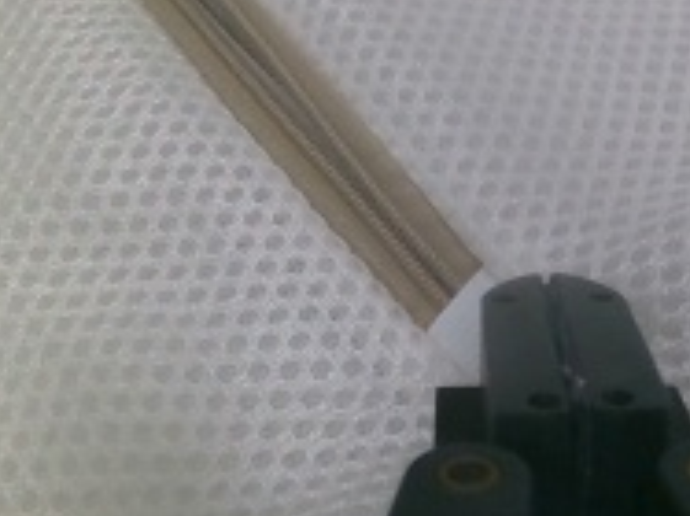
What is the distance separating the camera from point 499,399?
73mm

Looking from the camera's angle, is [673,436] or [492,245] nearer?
[673,436]

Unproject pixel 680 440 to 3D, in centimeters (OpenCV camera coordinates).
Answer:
(3.2, 1.7, 7.1)

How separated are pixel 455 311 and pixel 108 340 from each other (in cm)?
4.2

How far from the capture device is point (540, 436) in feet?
0.232

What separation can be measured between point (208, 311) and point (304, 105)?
0.040m

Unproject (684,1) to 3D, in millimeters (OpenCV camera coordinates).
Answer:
(56, -43, 127)

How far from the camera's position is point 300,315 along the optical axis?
0.099 metres

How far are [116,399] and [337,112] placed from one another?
5.2 cm

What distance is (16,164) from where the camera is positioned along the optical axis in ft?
0.399

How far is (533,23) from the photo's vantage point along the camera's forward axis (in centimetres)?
12.9

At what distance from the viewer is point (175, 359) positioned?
0.100 m

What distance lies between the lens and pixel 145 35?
0.451ft

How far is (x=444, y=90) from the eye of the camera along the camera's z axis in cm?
12.0

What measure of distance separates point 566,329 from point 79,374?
5.8cm

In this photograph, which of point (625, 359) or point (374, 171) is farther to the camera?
point (374, 171)

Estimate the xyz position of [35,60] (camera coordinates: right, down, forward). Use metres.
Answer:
(-0.048, -0.031, 0.137)

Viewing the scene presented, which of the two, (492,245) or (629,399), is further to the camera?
(492,245)

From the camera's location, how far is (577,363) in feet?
0.254

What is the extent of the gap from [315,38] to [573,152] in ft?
0.154
